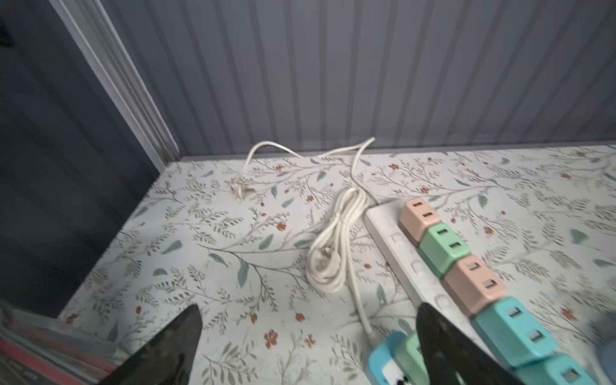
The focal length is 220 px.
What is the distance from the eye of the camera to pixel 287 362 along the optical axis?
0.774 ft

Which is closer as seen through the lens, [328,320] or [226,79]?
[328,320]

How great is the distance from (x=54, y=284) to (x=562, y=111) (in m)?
0.940

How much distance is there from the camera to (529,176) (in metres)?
0.400

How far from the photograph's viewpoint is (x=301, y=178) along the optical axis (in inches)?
17.16

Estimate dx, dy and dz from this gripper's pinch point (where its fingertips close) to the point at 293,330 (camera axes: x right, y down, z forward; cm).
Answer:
(-1.7, 10.2, 16.2)

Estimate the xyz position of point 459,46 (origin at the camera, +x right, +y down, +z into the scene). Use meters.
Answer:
(0.265, -0.238, 0.377)

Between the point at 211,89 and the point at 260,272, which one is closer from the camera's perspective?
the point at 260,272

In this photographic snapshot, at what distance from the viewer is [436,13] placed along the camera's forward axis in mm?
349

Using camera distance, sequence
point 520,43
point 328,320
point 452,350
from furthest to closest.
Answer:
point 520,43, point 328,320, point 452,350

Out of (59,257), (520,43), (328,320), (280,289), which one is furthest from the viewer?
(520,43)

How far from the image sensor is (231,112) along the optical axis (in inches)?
18.55

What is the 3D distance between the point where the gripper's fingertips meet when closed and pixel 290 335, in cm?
19.1

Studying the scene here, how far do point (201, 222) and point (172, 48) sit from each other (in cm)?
29.9

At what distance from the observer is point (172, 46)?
0.390 m

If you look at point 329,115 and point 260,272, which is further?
point 329,115

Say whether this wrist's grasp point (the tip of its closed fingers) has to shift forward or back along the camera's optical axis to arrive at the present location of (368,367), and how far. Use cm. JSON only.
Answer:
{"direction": "forward", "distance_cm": 11.4}

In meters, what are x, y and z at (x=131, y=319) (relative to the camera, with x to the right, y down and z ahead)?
(-0.225, 0.151, 0.275)

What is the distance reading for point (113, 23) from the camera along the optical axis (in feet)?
1.223

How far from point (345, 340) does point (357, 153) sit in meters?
0.309

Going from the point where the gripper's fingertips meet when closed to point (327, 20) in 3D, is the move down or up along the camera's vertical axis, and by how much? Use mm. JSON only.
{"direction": "up", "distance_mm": 318}

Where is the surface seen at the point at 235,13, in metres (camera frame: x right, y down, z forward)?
(-0.121, -0.276, 0.356)

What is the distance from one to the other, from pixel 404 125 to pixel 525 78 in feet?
0.719

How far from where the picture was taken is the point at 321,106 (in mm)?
456

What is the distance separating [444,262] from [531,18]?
0.411m

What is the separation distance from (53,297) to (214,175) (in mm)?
278

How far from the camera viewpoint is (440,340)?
0.077m
